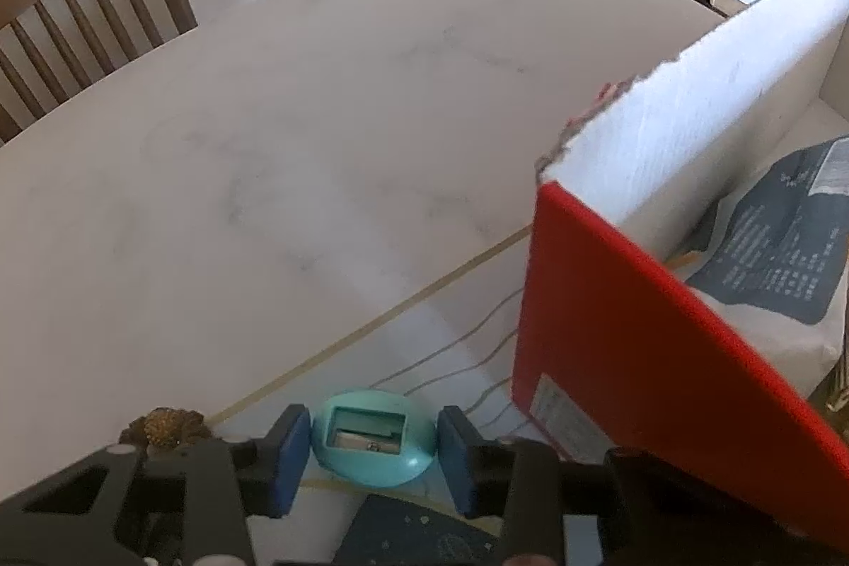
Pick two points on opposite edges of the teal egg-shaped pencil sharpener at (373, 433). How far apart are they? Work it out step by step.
Real size ~ 2.7 cm
Endpoints: (368, 488), (377, 391)
Size in pixels = sqrt((377 - 368)**2 + (488 - 391)**2) = 97 px
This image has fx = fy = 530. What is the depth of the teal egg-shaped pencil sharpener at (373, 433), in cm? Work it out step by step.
Depth = focal length * real size / size in pixels = 530 * 2.7 / 97 = 14.8 cm
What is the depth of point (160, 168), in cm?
26.4
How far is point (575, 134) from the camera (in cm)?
8.2
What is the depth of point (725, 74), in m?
0.108
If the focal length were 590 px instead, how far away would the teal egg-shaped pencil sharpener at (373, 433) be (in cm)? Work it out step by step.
Depth = focal length * real size / size in pixels = 590 * 2.7 / 97 = 16.4 cm
